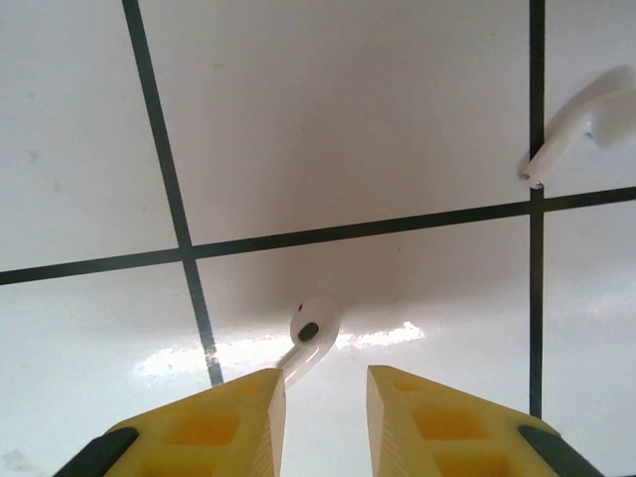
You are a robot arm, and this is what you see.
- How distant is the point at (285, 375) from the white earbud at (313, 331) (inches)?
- About 0.7 inches.
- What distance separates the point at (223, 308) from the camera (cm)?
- The depth is 11.7 centimetres.
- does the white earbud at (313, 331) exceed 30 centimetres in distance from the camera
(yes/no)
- no
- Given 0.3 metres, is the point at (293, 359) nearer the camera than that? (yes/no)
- yes
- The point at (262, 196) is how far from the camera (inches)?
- That's 4.3 inches.
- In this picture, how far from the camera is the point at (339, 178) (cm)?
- I'd estimate 10.7 centimetres.
